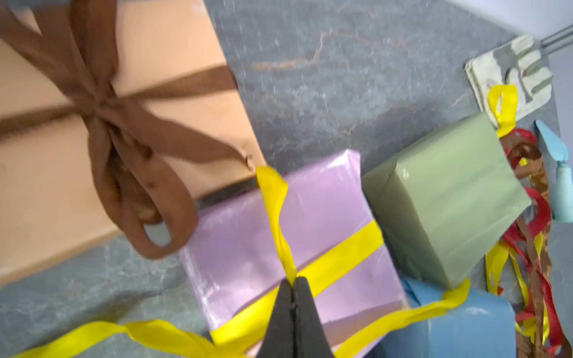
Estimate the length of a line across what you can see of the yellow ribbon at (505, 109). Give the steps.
Physical size ≈ 7.9 cm
Opposite edges: (501, 85), (509, 132)
Apparent size = sqrt((509 - 501)^2 + (132 - 85)^2) = 48 px
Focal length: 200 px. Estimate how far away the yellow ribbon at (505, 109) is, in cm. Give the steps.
Depth = focal length * physical size / apparent size = 200 * 7.9 / 48 = 32.9 cm
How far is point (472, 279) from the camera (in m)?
0.305
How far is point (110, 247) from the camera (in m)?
0.165
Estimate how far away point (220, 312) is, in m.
0.115
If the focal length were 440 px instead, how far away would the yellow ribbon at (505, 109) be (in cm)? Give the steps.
Depth = focal length * physical size / apparent size = 440 * 7.9 / 48 = 72.4 cm
